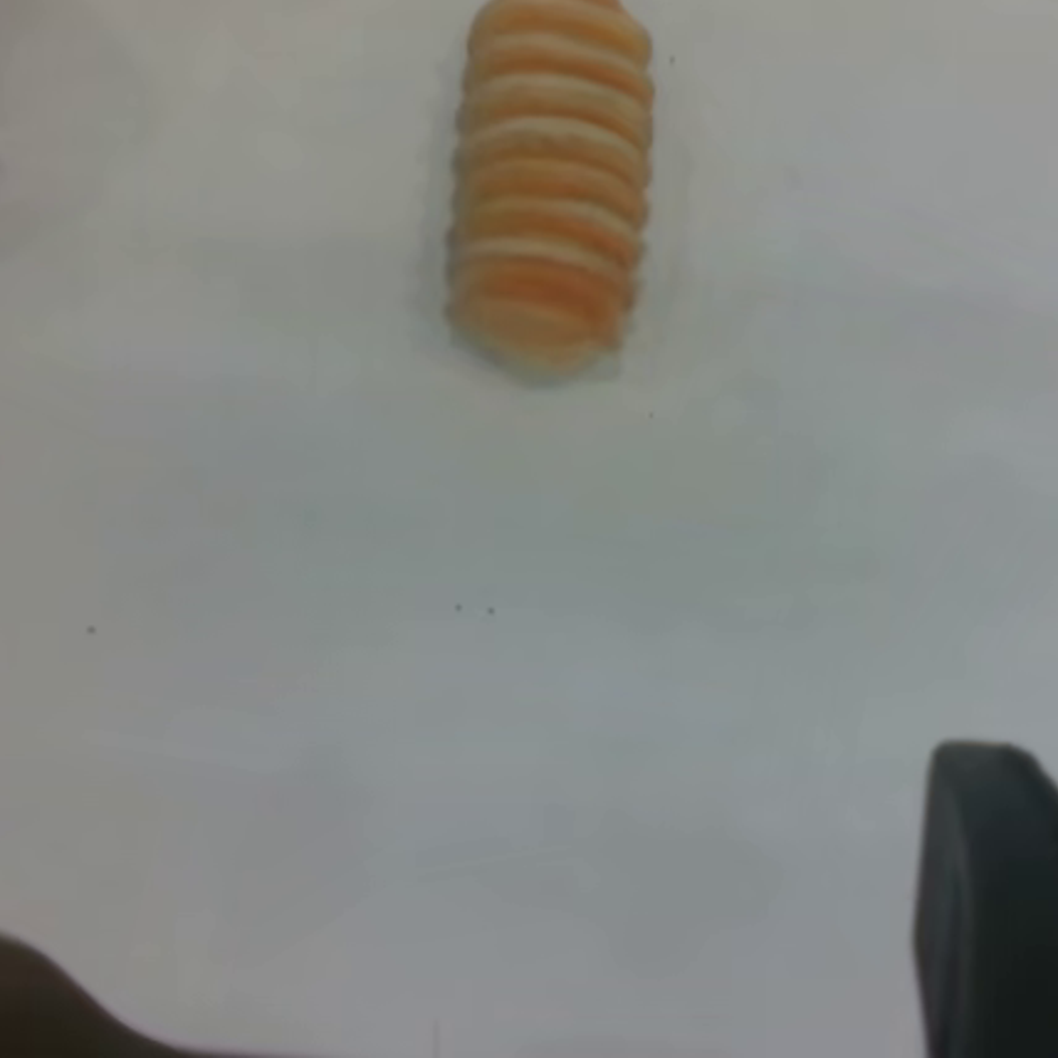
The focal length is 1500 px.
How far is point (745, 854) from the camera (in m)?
0.416
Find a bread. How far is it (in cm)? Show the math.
Pixel: (552, 169)
Edge pixels: (455, 167), (647, 179)
Apparent size = √((647 - 455)² + (179 - 167)²) = 192 px
Real size ≈ 6.1 cm
Depth = focal length × real size / apparent size = 1500 × 6.1 / 192 = 47.7 cm
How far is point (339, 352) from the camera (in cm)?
48.2
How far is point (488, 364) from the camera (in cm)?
48.2
